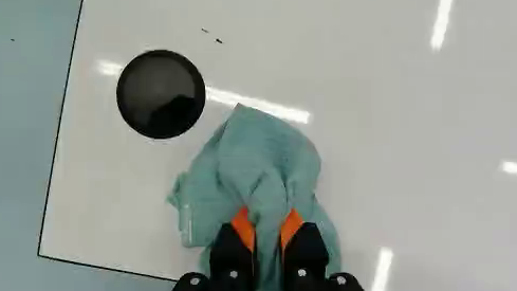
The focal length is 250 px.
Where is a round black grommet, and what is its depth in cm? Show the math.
Pixel: (161, 87)
Edges: (116, 94), (204, 94)
Size in pixels = 204 - 116 = 88 px
Real size ≈ 9.0 cm
Distance = focal length * real size / size in pixels = 250 * 9.0 / 88 = 25.6 cm
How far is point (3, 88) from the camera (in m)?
0.994
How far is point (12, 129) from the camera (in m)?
0.997
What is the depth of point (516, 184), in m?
0.267
